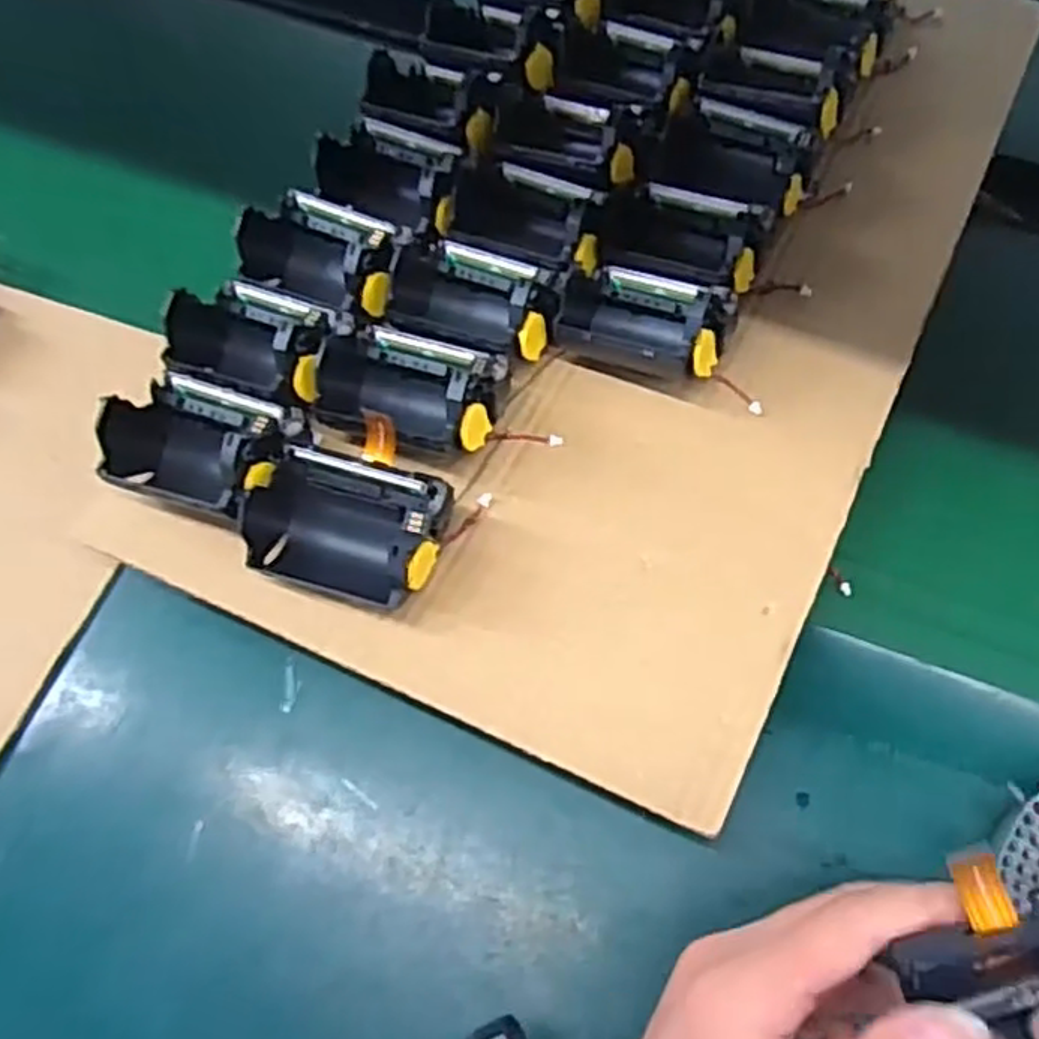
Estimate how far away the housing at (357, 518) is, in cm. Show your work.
Edges: (241, 501), (441, 553)
Real span: about 8.2 cm
Span in the image = sqrt((441 - 241)^2 + (553 - 501)^2) = 207 px
Focal length: about 920 px
Distance from the camera = focal length * real span / span in the image = 920 * 8.2 / 207 = 36.4 cm
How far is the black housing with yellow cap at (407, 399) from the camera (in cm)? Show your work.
Edges: (316, 366), (495, 425)
Real span: about 8.1 cm
Span in the image = sqrt((495 - 316)^2 + (425 - 366)^2) = 188 px
Distance from the camera = focal length * real span / span in the image = 920 * 8.1 / 188 = 39.6 cm
